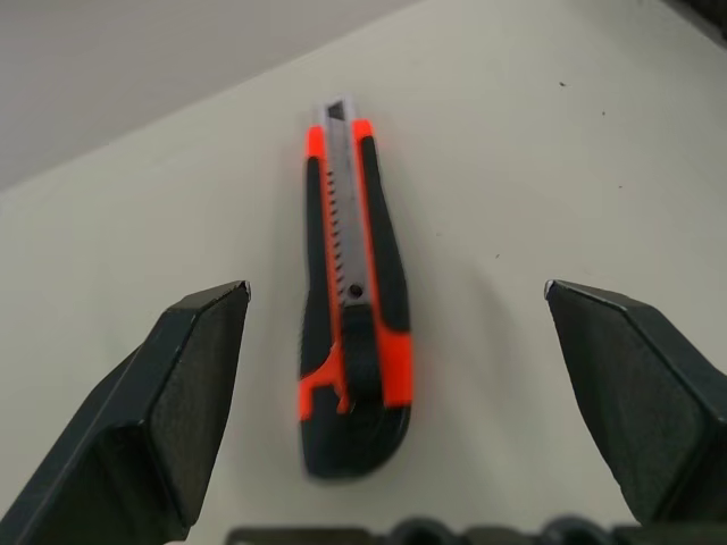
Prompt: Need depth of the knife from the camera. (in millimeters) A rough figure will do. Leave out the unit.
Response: 140

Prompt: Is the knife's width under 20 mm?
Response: No.

